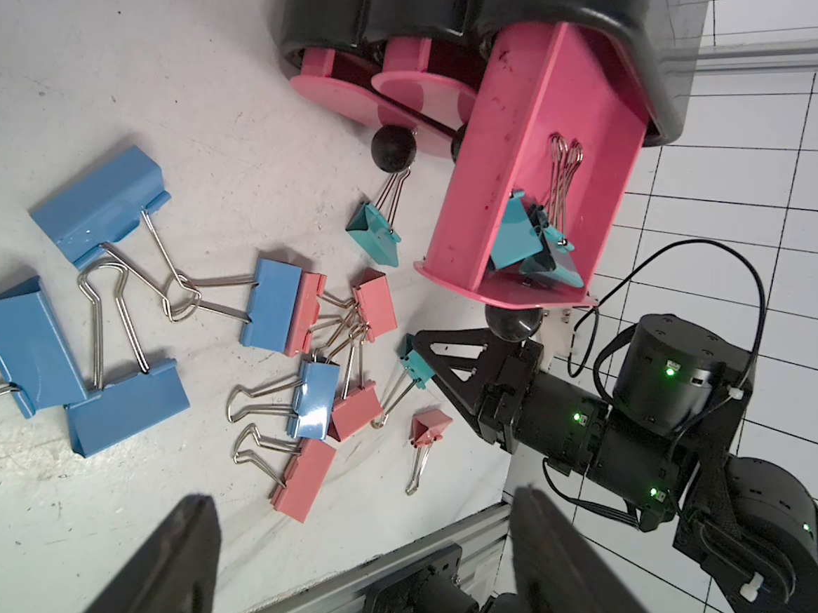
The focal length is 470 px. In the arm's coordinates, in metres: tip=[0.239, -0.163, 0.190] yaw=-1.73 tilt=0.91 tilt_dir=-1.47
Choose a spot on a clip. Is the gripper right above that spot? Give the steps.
Clip: pixel (16, 320)
Going straight down, the gripper lands at: (44, 310)
Error right in the picture ≈ -0.009 m
Error up in the picture ≈ -0.003 m
Picture right, in the arm's axes = (cos(yaw), sin(yaw)) = (cos(-1.73), sin(-1.73)) = (-0.159, -0.987)
Picture up, in the arm's axes = (-sin(yaw), cos(yaw)) = (0.987, -0.159)
Move = error right * picture right + error up * picture up = -0.009 * (-0.159, -0.987) + (-0.003) * (0.987, -0.159) = (-0.002, 0.009) m
Goal = tip + move = (0.239, -0.163) + (-0.002, 0.009) = (0.237, -0.154) m
Distance to move = sqrt((-0.002)^2 + 0.009^2) = 0.009 m
Lined up (within 0.02 m)? 0.009 < 0.02, so yes
